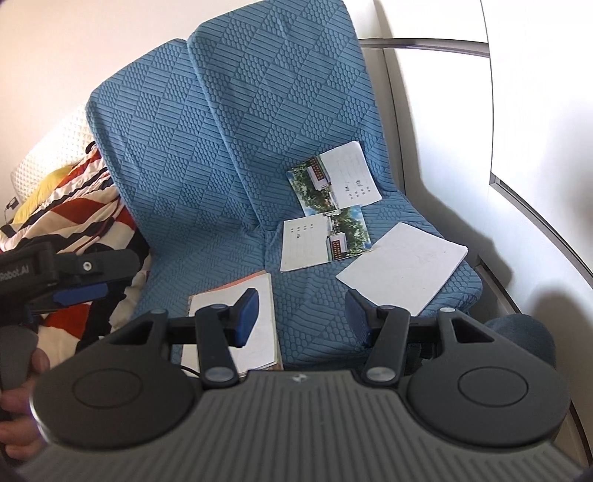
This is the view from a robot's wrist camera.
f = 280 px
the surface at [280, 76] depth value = 45.5 cm.
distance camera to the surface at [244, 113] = 48.6 cm.
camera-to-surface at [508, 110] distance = 29.3 cm.
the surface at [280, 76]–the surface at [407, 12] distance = 29.4 cm.
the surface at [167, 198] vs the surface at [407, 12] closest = The surface at [407, 12].
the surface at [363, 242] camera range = 55.6 cm.
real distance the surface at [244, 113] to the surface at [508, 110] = 46.9 cm.
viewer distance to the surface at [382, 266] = 49.2 cm.
